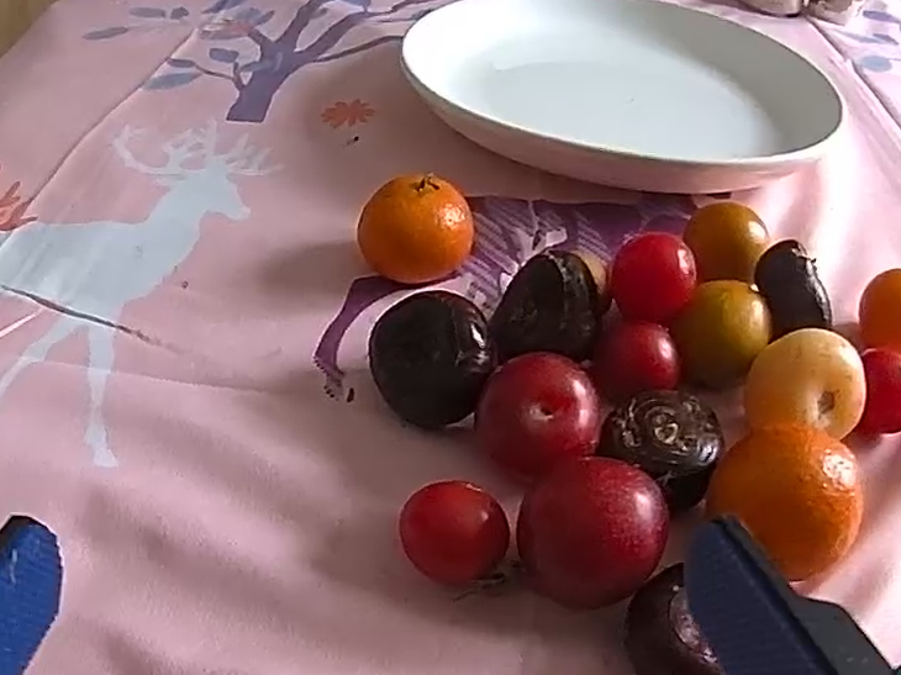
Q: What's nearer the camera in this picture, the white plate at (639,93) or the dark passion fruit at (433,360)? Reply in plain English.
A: The dark passion fruit is in front.
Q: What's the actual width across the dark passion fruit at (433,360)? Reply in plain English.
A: It measures about 4.0 cm.
